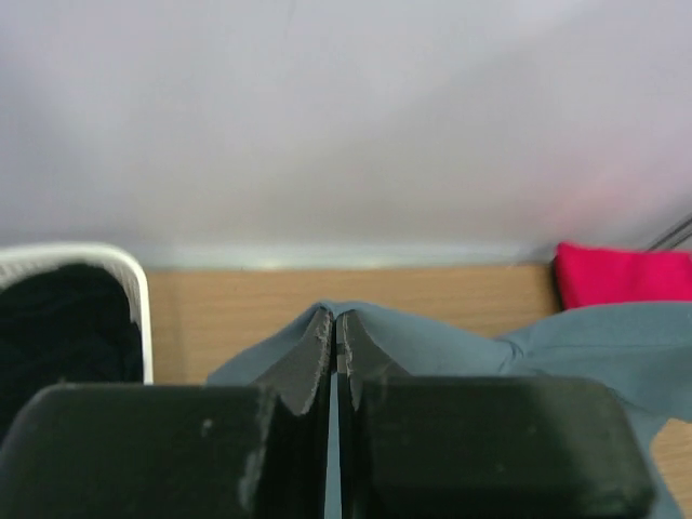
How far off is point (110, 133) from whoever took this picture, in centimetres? 46.7 centimetres
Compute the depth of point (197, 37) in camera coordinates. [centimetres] 39.6 centimetres
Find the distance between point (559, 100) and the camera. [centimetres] 52.6 centimetres
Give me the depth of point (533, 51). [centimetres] 46.4 centimetres
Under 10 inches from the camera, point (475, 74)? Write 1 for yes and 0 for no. 0
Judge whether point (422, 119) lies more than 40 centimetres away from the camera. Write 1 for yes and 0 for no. 1
